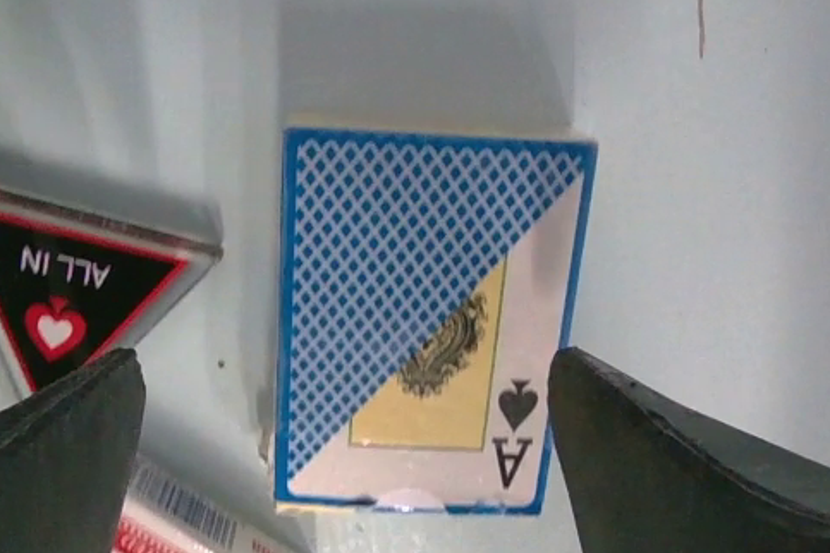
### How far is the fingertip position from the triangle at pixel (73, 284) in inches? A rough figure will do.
3 inches

